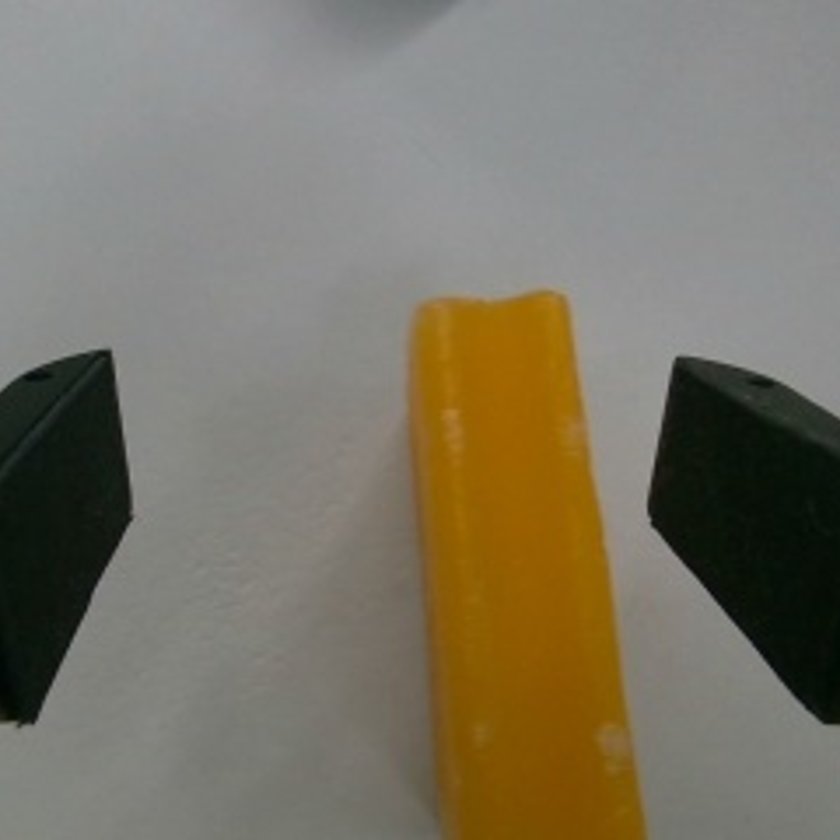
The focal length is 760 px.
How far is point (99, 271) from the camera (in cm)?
22.1
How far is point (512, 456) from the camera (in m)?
0.130
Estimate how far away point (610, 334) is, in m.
0.209
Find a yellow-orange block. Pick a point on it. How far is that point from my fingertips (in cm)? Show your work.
Where the fingertips would meet: at (373, 387), depth ~ 10.8 cm
Yellow-orange block: at (537, 778), depth ~ 11.4 cm
Forward = object depth - fingertip depth = 11.4 - 10.8 = 0.6 cm
Right of the fingertips ~ 2.5 cm
Down from the fingertips ~ 5.9 cm
Distance = sqrt(forward**2 + right**2 + down**2) = sqrt(0.6**2 + 2.5**2 + 5.9**2) = 6.4 cm
